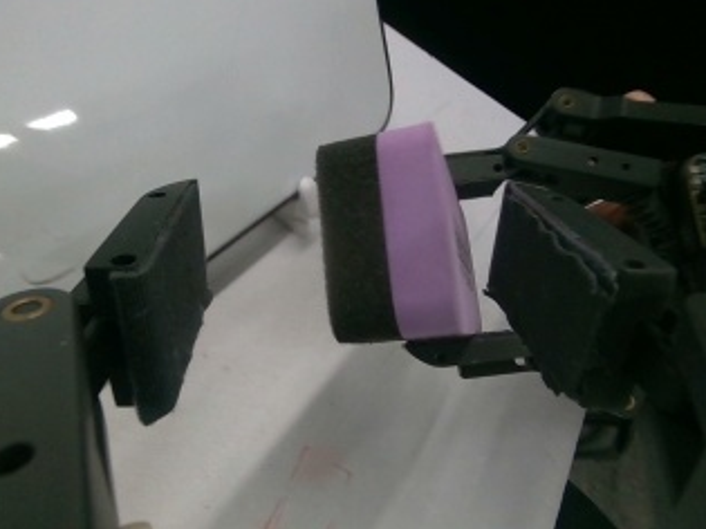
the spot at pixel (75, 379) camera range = 0.060m
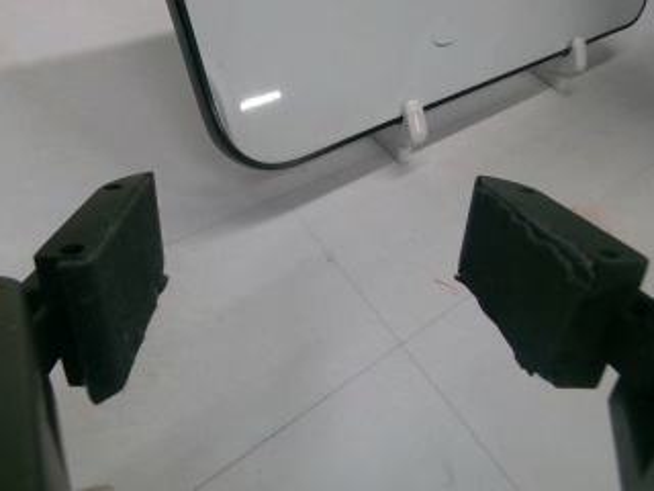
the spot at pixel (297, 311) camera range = 0.193m
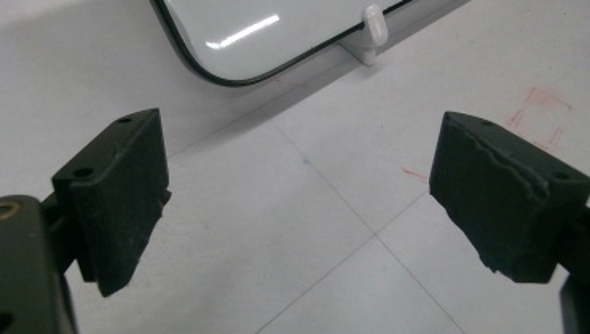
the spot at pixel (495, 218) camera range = 0.081m
